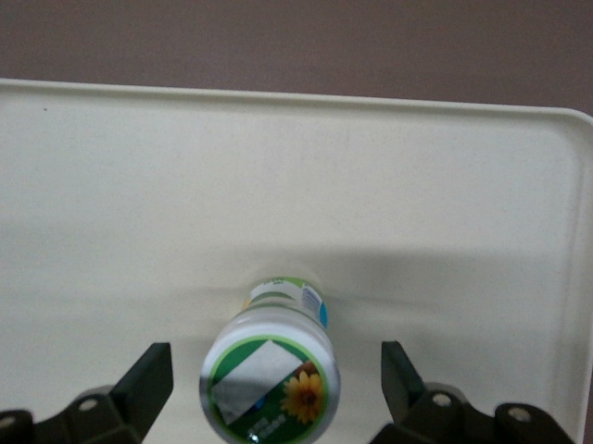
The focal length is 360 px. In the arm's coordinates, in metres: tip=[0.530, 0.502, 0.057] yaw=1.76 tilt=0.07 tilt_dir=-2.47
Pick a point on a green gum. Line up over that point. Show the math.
Green gum: pixel (271, 379)
Where the gripper would land: (278, 344)
Offset right in the image ≈ 0.000 m
Offset up in the image ≈ -0.003 m
Image right, in the arm's axes = (cos(yaw), sin(yaw)) = (cos(1.76), sin(1.76)) = (-0.188, 0.982)
Image up, in the arm's axes = (-sin(yaw), cos(yaw)) = (-0.982, -0.188)
Move = offset right × image right + offset up × image up = 0.000 × (-0.188, 0.982) + (-0.003) × (-0.982, -0.188) = (0.003, 0.001) m
Goal = tip + move = (0.530, 0.502) + (0.003, 0.001) = (0.533, 0.503) m
Distance to move = √(0.003² + 0.001²) = 0.003 m
Lined up before moving (within 0.02 m)? 0.003 < 0.02, so yes
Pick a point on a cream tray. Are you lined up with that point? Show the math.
Cream tray: pixel (417, 185)
Where the gripper would land: (278, 344)
Offset right in the image ≈ 0.077 m
Offset up in the image ≈ 0.070 m
Image right, in the arm's axes = (cos(yaw), sin(yaw)) = (cos(1.76), sin(1.76)) = (-0.188, 0.982)
Image up, in the arm's axes = (-sin(yaw), cos(yaw)) = (-0.982, -0.188)
Move = offset right × image right + offset up × image up = 0.077 × (-0.188, 0.982) + 0.070 × (-0.982, -0.188) = (-0.083, 0.062) m
Goal = tip + move = (0.530, 0.502) + (-0.083, 0.062) = (0.447, 0.564) m
Distance to move = √((-0.083)² + 0.062²) = 0.104 m
Lined up (within 0.02 m)? 0.104 ≥ 0.02, so no
